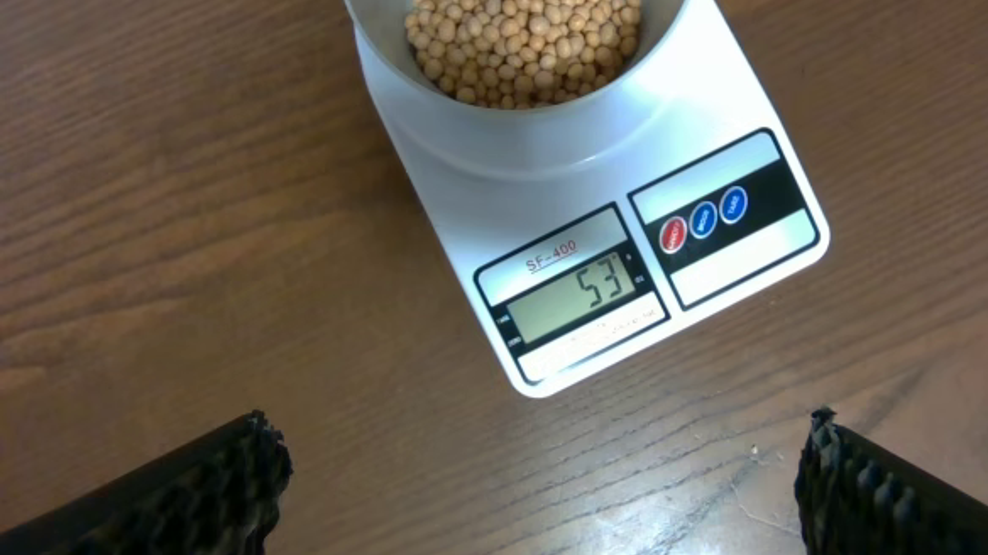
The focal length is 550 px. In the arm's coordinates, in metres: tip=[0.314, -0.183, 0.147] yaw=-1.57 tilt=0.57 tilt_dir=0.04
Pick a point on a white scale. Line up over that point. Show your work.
White scale: pixel (606, 246)
Spot straight below the gripper: (550, 378)
Error right in the image ≈ 0.023 m
Error up in the image ≈ 0.056 m
Image right, in the arm's axes = (cos(yaw), sin(yaw)) = (cos(-1.57), sin(-1.57)) = (0.001, -1.000)
Image up, in the arm's axes = (-sin(yaw), cos(yaw)) = (1.000, 0.001)
Move = error right * image right + error up * image up = 0.023 * (0.001, -1.000) + 0.056 * (1.000, 0.001) = (0.056, -0.023) m
Goal = tip + move = (0.314, -0.183) + (0.056, -0.023) = (0.370, -0.206) m
Distance to move = sqrt(0.056^2 + (-0.023)^2) = 0.061 m
Already lined up (within 0.02 m)? 0.061 >= 0.02, so no
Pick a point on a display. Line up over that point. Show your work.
Display: pixel (596, 285)
Spot straight below the gripper: (550, 378)
Error right in the image ≈ 0.019 m
Error up in the image ≈ 0.039 m
Image right, in the arm's axes = (cos(yaw), sin(yaw)) = (cos(-1.57), sin(-1.57)) = (0.001, -1.000)
Image up, in the arm's axes = (-sin(yaw), cos(yaw)) = (1.000, 0.001)
Move = error right * image right + error up * image up = 0.019 * (0.001, -1.000) + 0.039 * (1.000, 0.001) = (0.039, -0.019) m
Goal = tip + move = (0.314, -0.183) + (0.039, -0.019) = (0.353, -0.202) m
Distance to move = sqrt(0.039^2 + (-0.019)^2) = 0.043 m
Already lined up (within 0.02 m)? 0.043 >= 0.02, so no
